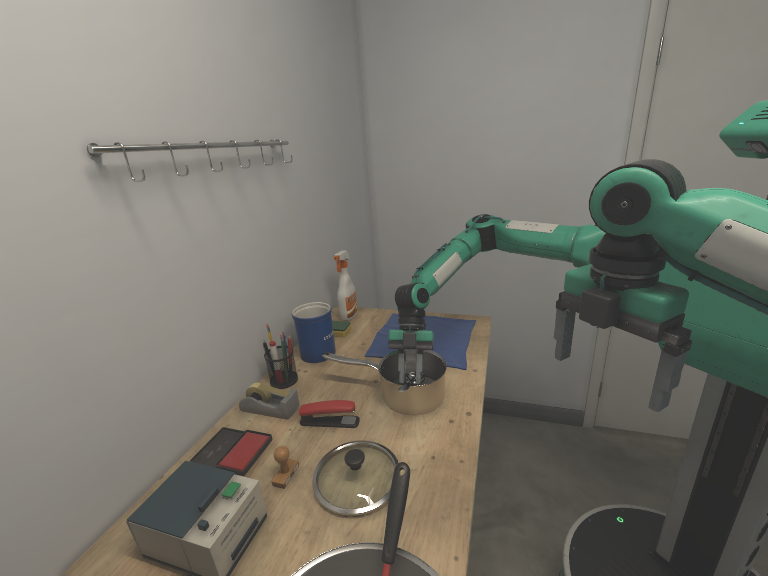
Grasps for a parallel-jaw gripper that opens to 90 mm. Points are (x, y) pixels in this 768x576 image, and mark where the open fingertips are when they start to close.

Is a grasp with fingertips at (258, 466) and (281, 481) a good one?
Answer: No

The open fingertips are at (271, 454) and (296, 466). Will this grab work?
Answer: Yes

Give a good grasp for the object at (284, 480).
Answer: [[271, 468], [294, 454]]

